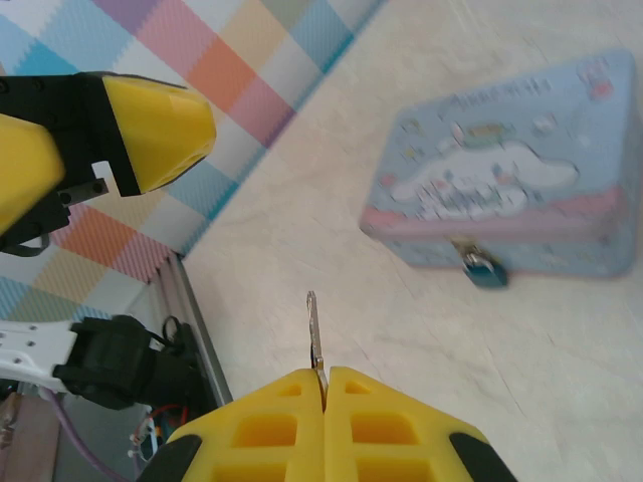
Q: What is the distance between the camera and the tin at [502, 180]? (in centimetres) Just the number.
A: 25.4
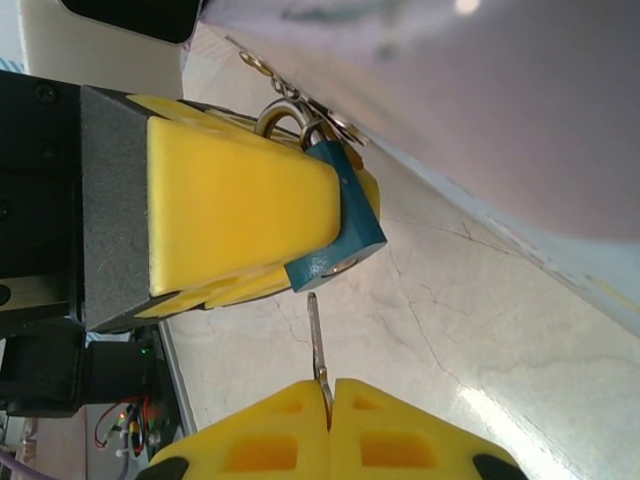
Q: What is the distance between the camera and the small blue-teal padlock at [348, 222]? (in centimetres) Just the number.
A: 9.0
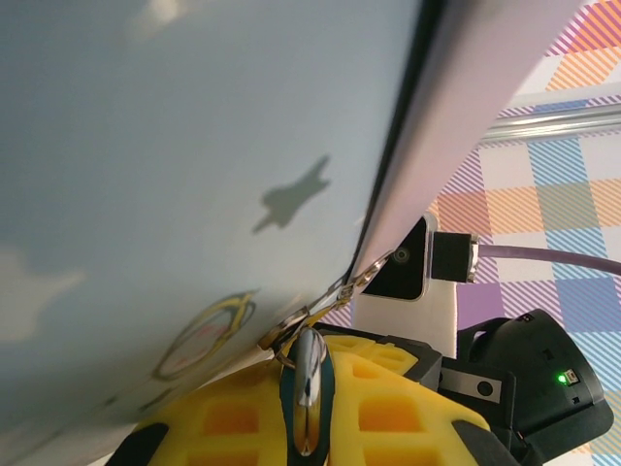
Q: What is the distance between the camera and the padlock at [309, 383]? (in centimetres) Just the number.
A: 6.6
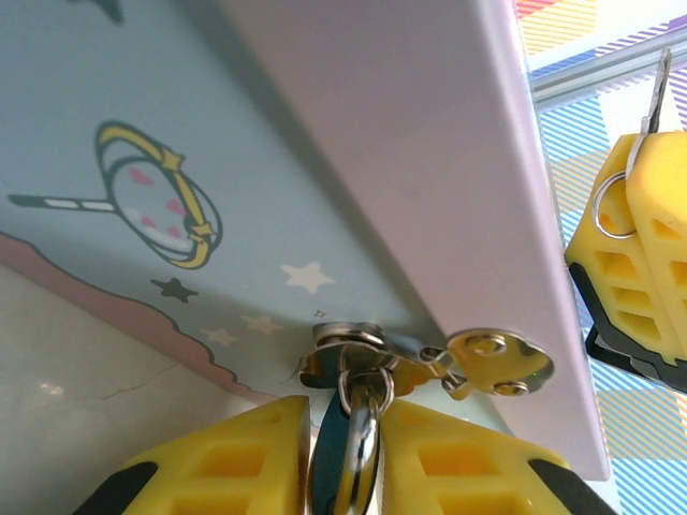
Q: What is the distance between the camera and the spot at pixel [305, 409]? (in centimetres) Just the number.
A: 8.3
